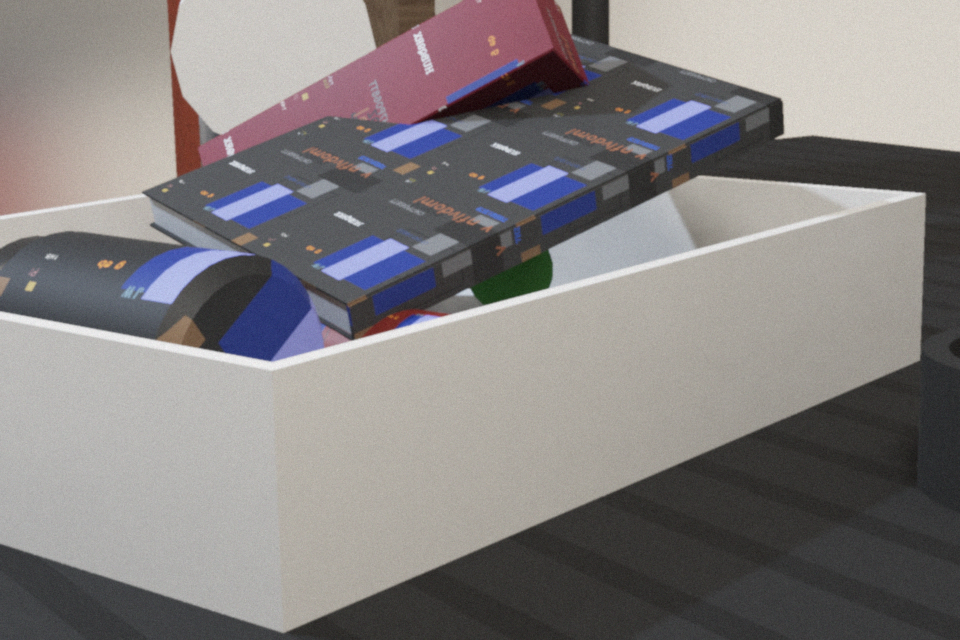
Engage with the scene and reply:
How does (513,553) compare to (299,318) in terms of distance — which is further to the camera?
(299,318)

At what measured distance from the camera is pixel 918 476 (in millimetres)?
619

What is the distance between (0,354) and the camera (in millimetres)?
560

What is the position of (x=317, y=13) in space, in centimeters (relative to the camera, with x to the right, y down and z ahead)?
(-8.8, -16.6, 97.1)

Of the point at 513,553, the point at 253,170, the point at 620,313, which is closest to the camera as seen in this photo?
the point at 513,553

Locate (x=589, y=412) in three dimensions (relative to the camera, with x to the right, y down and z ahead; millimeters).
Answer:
(37, 31, 604)

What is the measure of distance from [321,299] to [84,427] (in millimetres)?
137

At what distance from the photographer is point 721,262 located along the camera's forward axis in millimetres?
659

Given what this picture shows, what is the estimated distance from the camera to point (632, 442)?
627 mm

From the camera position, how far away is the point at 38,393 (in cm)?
55.1

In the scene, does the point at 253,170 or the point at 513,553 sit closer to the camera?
the point at 513,553

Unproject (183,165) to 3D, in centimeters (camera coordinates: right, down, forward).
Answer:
(-51.8, -27.0, 313.8)

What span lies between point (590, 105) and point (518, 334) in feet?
0.727

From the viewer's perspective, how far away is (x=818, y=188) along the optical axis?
2.665ft

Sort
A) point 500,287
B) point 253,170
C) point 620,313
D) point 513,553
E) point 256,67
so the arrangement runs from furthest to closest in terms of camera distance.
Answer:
point 256,67
point 500,287
point 253,170
point 620,313
point 513,553

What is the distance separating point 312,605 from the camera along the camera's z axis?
19.97 inches

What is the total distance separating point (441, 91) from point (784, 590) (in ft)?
1.048

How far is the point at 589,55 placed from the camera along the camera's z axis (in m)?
0.815

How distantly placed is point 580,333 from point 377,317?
0.285 ft

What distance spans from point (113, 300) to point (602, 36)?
495 millimetres

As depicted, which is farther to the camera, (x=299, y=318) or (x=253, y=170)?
(x=253, y=170)

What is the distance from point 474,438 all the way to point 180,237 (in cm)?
22.8

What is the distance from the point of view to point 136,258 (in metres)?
0.612
